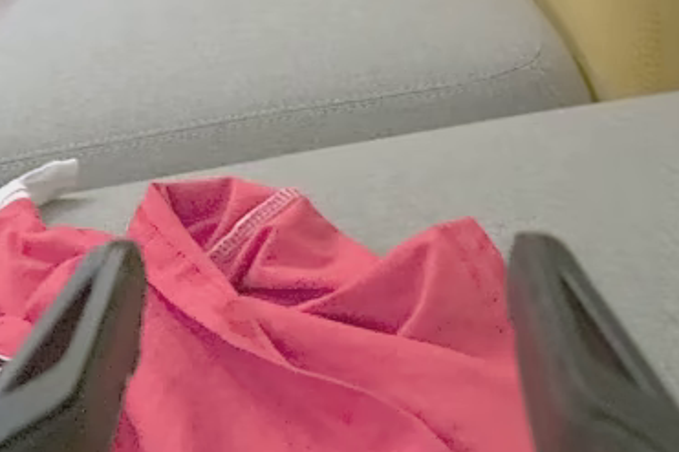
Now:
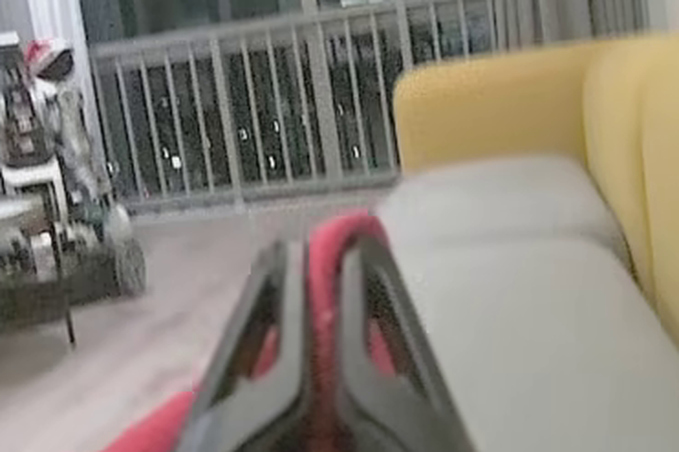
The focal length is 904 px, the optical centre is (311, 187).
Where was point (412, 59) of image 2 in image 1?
out of view
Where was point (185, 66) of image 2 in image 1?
out of view
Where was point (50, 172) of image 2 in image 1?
out of view
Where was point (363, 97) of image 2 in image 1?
out of view
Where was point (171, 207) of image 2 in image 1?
out of view
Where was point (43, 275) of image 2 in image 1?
out of view
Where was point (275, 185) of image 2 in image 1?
out of view
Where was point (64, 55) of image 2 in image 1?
out of view
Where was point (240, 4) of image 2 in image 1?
out of view
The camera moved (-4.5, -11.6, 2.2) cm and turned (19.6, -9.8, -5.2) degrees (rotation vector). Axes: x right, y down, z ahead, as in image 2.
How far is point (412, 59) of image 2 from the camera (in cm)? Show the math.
Same point in image 1: out of view, so can't triangulate
Depth ≈ 411.8 cm
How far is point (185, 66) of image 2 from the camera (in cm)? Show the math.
Same point in image 1: out of view, so can't triangulate
Depth ≈ 439.4 cm
